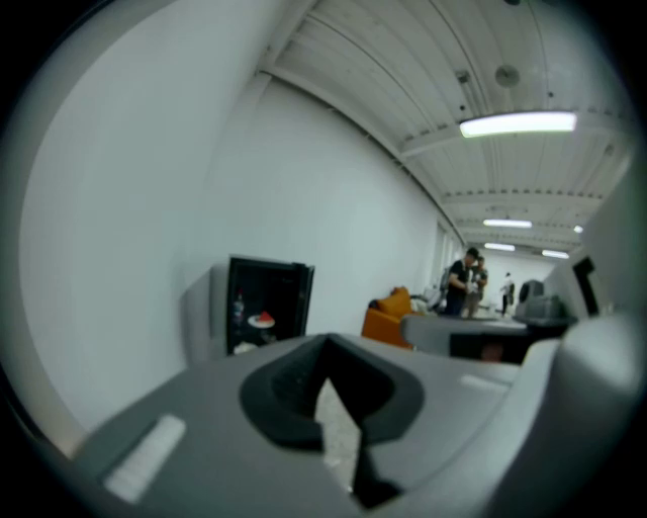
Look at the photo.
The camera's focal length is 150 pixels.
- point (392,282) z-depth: 2.129 m
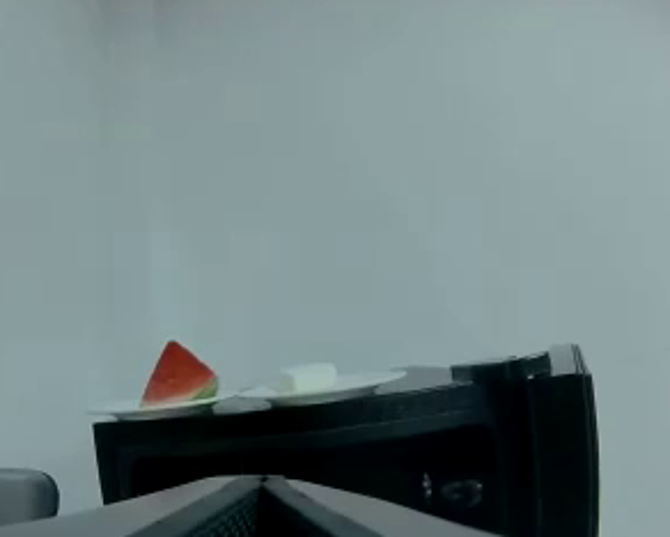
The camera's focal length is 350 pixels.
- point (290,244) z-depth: 0.701 m
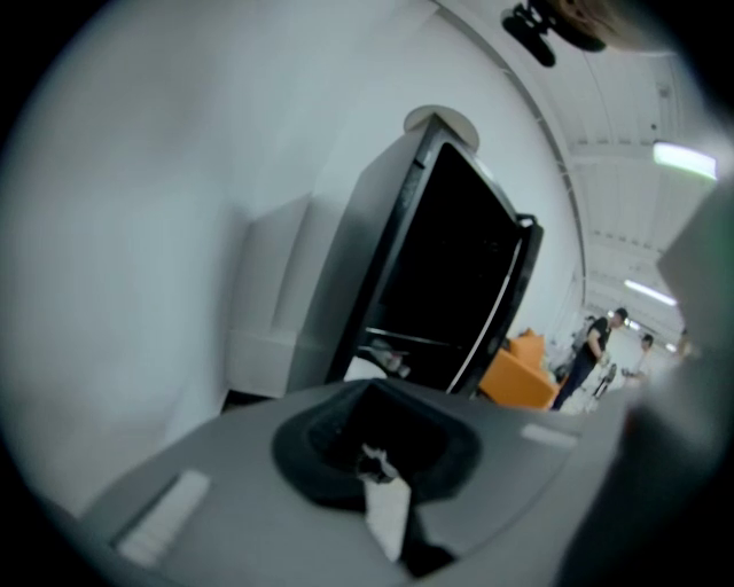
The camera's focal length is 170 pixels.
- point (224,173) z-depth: 0.224 m
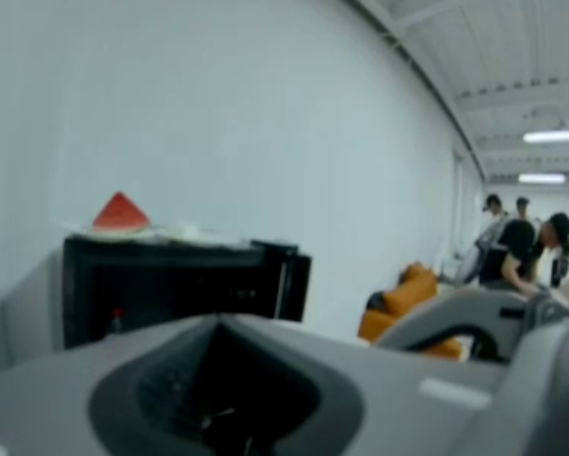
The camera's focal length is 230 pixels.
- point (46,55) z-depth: 0.299 m
